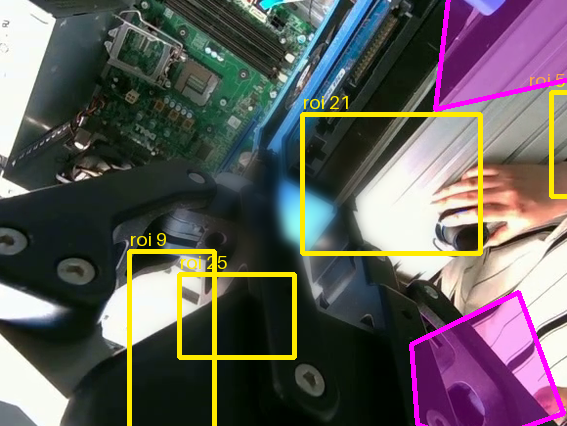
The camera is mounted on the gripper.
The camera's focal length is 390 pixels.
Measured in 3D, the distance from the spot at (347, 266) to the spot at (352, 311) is 1.8 cm.
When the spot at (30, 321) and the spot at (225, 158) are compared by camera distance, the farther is the spot at (225, 158).
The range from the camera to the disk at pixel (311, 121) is 15.1 cm.
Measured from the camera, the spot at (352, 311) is 11.1 cm away.
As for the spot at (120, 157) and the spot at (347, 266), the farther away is the spot at (120, 157).
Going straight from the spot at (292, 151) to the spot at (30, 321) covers 11.3 cm.
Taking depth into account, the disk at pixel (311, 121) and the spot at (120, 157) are 32.2 cm apart.
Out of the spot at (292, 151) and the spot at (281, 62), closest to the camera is the spot at (292, 151).
